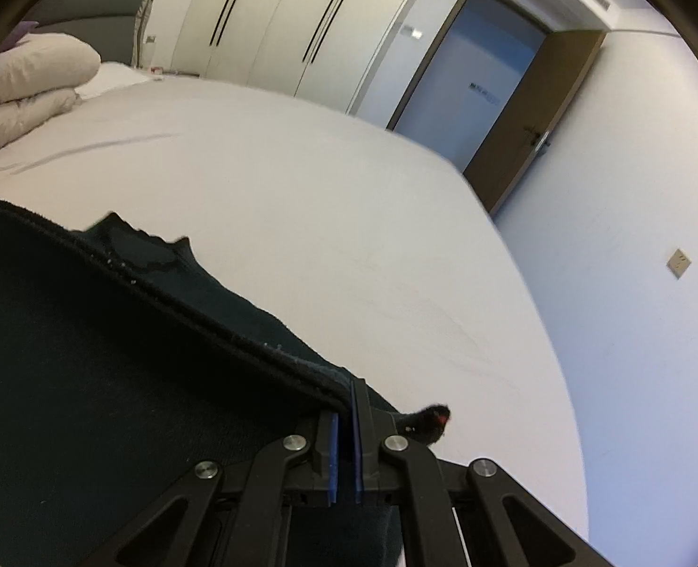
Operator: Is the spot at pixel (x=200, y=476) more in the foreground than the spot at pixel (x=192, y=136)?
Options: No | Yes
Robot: Yes
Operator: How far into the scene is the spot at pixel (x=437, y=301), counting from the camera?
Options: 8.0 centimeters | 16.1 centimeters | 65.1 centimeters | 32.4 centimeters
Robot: 32.4 centimeters
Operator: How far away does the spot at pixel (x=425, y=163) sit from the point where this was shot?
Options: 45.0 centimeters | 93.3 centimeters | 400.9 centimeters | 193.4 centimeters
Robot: 93.3 centimeters
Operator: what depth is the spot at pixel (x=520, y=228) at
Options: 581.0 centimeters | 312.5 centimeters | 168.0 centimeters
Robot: 168.0 centimeters
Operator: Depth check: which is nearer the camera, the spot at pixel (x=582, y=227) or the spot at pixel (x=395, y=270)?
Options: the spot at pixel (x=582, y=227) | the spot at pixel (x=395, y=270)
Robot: the spot at pixel (x=395, y=270)
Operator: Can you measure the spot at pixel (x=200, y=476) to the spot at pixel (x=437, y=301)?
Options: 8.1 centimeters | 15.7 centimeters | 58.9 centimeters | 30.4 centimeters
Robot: 30.4 centimeters
